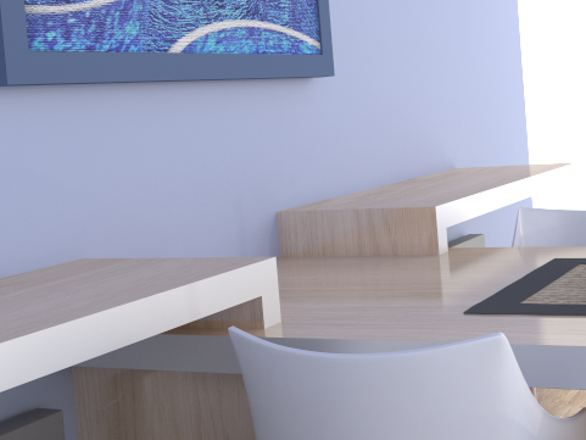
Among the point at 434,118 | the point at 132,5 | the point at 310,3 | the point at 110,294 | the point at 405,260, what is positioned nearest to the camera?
the point at 110,294

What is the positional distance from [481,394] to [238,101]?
1461 millimetres

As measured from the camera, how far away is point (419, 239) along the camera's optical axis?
270cm

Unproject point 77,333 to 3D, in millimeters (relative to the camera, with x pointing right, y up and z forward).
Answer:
(-300, -157, 1559)

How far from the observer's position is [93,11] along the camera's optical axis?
2.18 meters

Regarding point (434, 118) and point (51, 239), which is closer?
point (51, 239)

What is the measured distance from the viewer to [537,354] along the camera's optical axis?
5.45 feet

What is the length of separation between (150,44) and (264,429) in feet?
3.33

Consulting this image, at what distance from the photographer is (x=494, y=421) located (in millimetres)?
1462

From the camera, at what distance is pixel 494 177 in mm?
3429

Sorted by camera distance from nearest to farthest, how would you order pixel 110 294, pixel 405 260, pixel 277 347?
pixel 277 347, pixel 110 294, pixel 405 260

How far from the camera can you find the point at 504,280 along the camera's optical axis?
2.24 meters

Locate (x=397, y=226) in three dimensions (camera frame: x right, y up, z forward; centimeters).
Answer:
(27, -2, 273)

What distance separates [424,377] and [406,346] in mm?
321

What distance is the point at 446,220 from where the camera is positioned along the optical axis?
8.96 ft

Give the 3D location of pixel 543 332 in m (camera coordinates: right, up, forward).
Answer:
(0.41, -0.18, 1.74)

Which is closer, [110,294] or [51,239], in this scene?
[110,294]

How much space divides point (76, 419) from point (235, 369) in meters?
0.46

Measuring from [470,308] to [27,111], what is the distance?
0.93m

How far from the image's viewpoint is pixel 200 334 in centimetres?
199

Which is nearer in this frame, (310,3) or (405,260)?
(405,260)

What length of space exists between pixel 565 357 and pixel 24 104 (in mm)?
1132

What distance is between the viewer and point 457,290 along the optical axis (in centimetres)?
218
